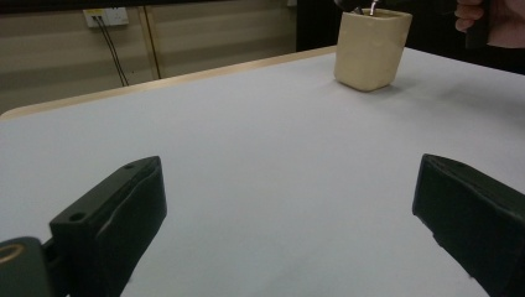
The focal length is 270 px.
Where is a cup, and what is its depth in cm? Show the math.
Pixel: (373, 35)
Edge pixels: (338, 44), (402, 55)
Size in the image = sqrt((402 - 338)^2 + (55 - 44)^2) = 65 px
True size: about 9.8 cm
Depth = focal length * true size / size in the image = 270 * 9.8 / 65 = 40.7 cm
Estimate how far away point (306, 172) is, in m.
0.267
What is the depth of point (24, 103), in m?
1.190
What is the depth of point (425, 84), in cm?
45.4
